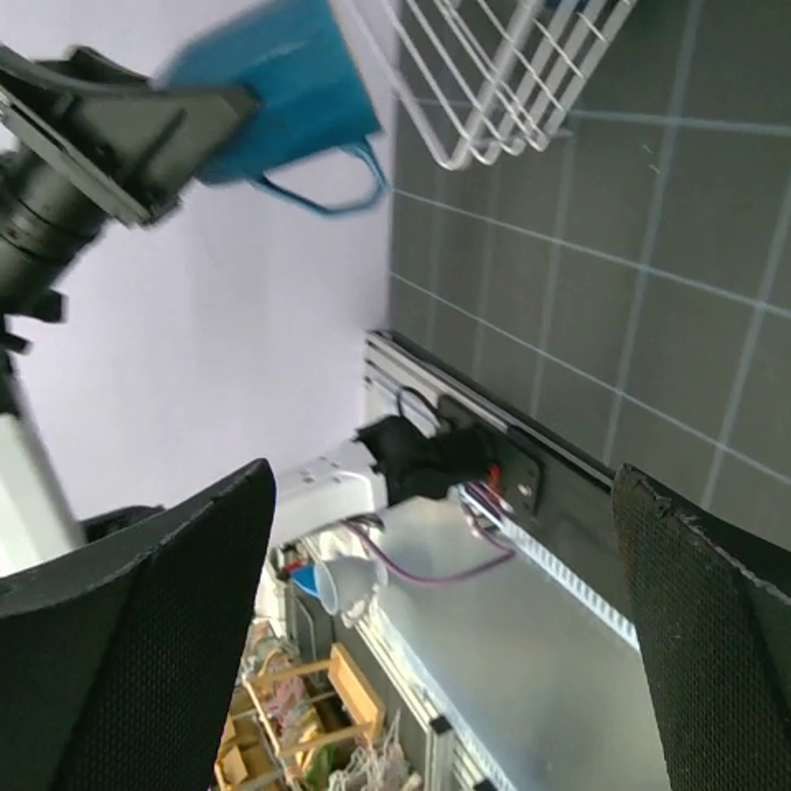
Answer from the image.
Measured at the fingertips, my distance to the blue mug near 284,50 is 25 centimeters.
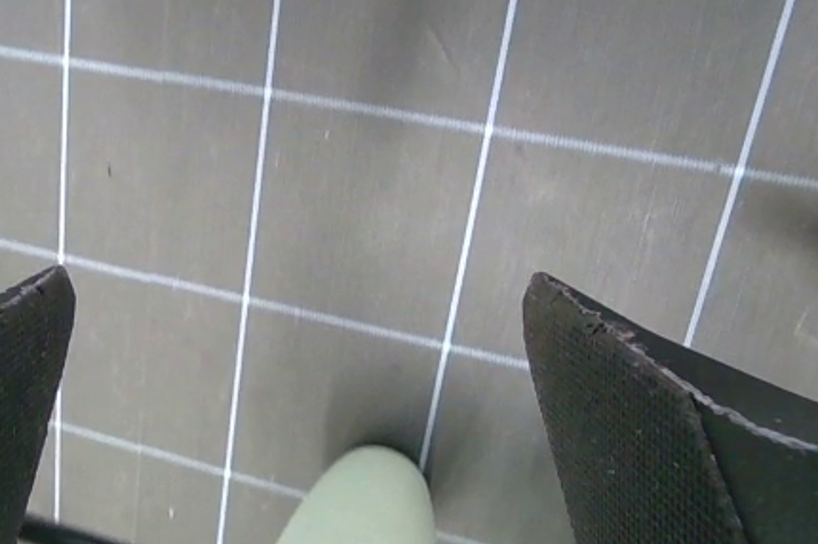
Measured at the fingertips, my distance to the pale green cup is 20 centimeters.
